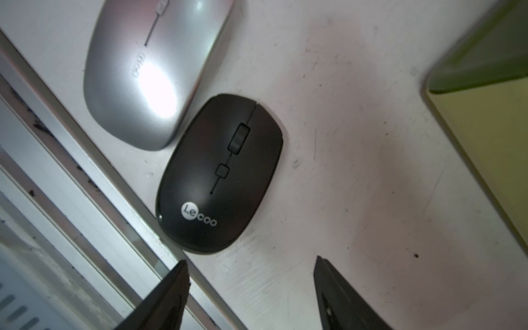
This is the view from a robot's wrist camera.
<question>Looking at the image, how far left or right of the fingertips is the silver mouse @ column 153, row 38? Give it in inches. Format: JSON Positive means right.</question>
<answer>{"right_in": -2}</answer>
<question>Estimate the distance between the camera and the black mouse @ column 224, row 159. Give it in inches. Format: JSON</question>
<answer>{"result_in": 4}</answer>
<question>Where's the black mouse @ column 224, row 159 relative to the claw, left or right? Format: JSON</question>
<answer>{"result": "left"}</answer>
<question>After a 0.76 inches push forward along its pointing axis, is the end effector still shy of the silver mouse @ column 153, row 38? Format: JSON</question>
<answer>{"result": true}</answer>
<question>In the gripper's own coordinates, how far up or down is the silver mouse @ column 153, row 38 from its approach axis? Give it in inches. Format: JSON Use signs: + is down.</question>
<answer>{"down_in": -4}</answer>
